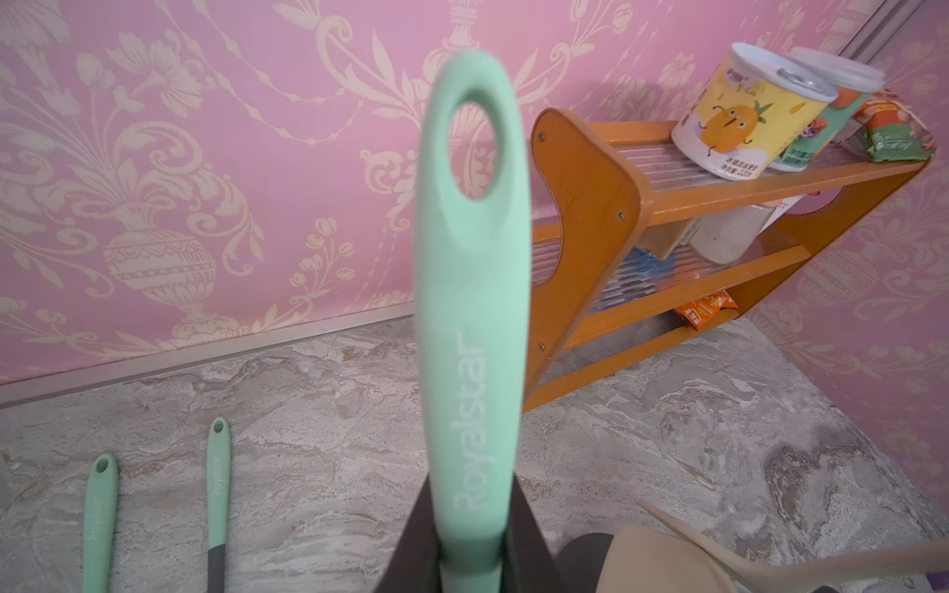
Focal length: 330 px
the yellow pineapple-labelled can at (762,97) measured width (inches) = 2.7
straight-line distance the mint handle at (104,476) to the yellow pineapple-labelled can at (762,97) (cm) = 59.1
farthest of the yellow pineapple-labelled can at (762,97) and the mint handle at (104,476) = mint handle
